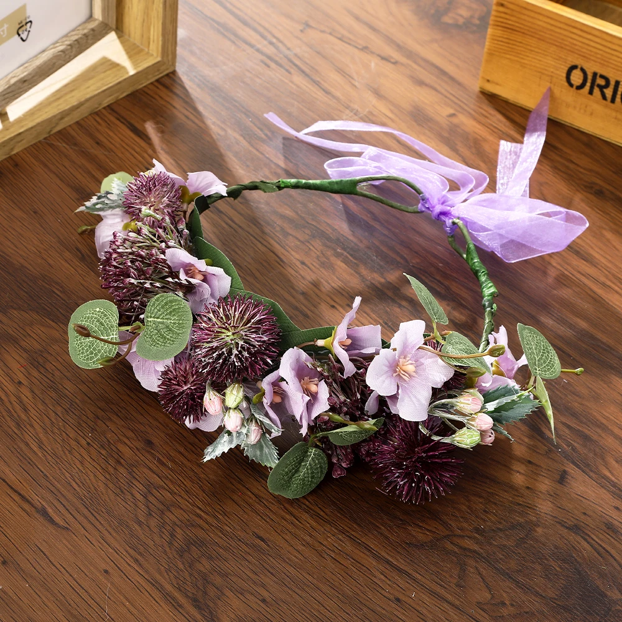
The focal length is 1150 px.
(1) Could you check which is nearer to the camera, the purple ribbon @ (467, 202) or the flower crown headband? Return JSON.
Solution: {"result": "flower crown headband"}
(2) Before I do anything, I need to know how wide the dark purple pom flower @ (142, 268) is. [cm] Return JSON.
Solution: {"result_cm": 4.7}
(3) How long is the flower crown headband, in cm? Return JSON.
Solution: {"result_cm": 22.8}
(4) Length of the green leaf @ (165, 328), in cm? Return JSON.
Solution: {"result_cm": 3.0}
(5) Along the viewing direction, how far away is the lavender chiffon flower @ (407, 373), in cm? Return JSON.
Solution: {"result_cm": 50.0}
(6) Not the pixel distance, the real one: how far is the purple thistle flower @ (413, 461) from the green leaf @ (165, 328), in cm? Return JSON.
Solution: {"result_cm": 12.3}
